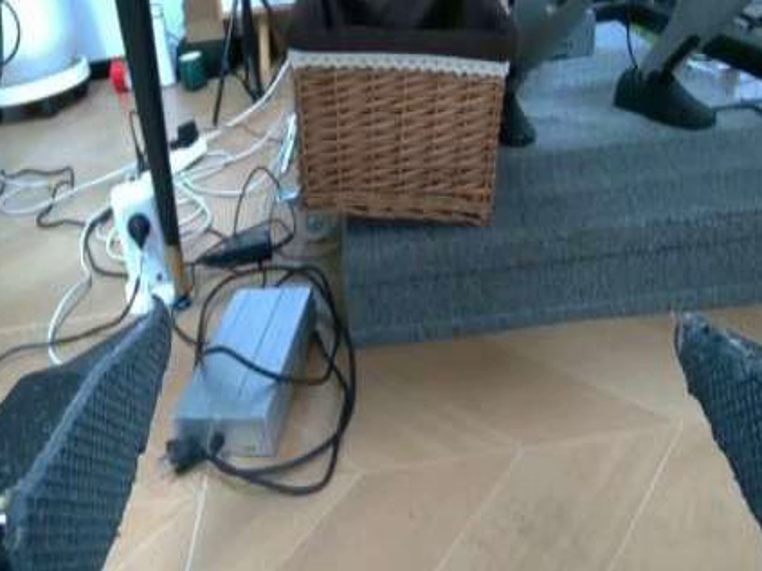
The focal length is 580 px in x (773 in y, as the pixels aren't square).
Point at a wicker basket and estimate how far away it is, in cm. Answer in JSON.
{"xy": [395, 125], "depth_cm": 83.2}
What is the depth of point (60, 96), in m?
2.194
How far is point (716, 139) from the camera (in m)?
1.014
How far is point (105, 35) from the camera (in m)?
2.418
